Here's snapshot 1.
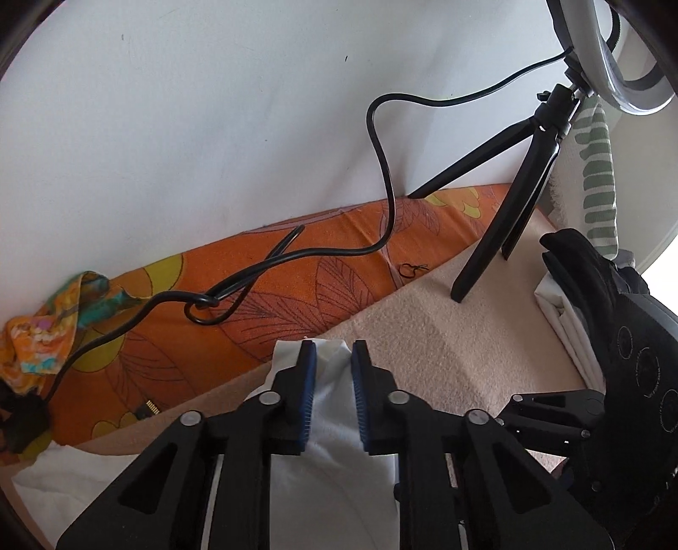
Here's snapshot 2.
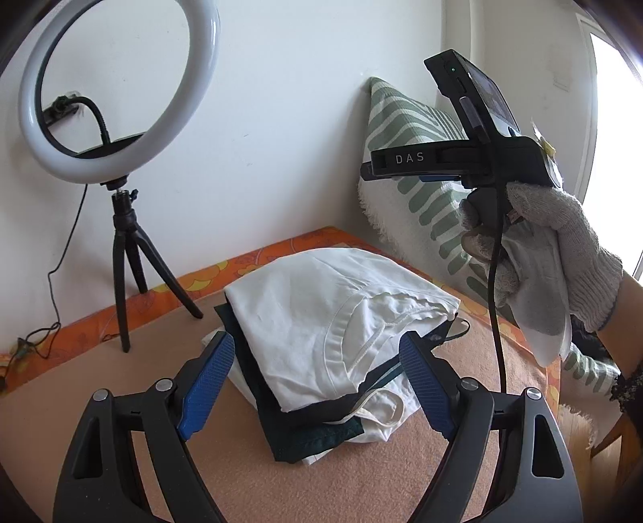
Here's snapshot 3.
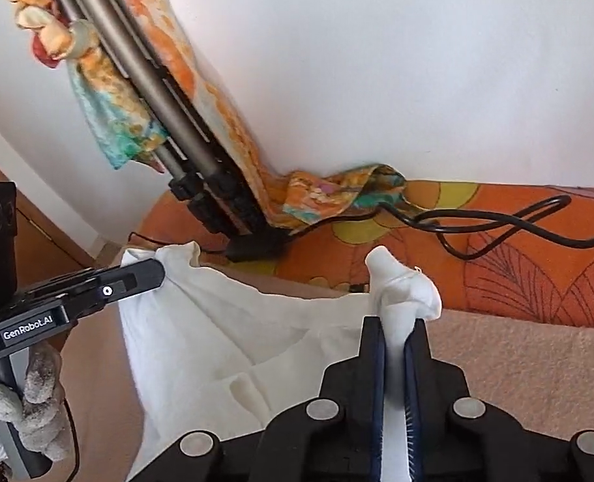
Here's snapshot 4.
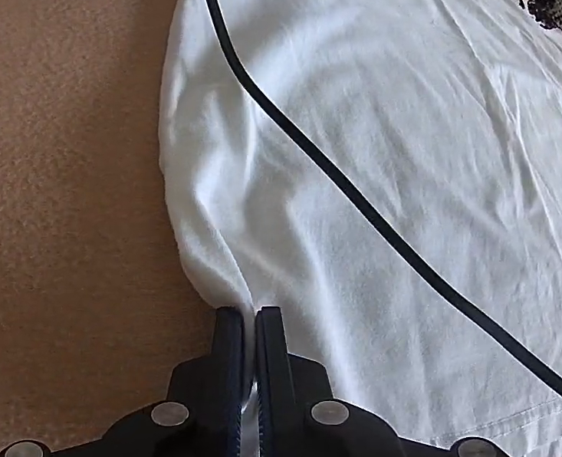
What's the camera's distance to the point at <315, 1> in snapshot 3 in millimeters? 188 mm.
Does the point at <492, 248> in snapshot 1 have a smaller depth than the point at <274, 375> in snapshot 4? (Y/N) N.
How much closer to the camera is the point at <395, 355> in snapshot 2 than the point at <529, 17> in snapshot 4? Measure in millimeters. 192 mm.
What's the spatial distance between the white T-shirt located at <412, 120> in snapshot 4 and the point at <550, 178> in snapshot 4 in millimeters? 115 mm.
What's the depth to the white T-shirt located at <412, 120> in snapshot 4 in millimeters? 215 mm.
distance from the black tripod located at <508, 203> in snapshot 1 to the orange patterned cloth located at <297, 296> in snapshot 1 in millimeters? 167 mm.
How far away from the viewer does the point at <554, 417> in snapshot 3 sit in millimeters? 132 mm.
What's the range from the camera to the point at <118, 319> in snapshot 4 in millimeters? 122 mm.
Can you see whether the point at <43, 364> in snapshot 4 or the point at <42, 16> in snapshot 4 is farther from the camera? The point at <42, 16> in snapshot 4.
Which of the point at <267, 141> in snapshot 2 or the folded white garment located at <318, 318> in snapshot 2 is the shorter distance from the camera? The folded white garment located at <318, 318> in snapshot 2.
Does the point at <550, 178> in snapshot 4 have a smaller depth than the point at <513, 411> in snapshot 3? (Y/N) N.
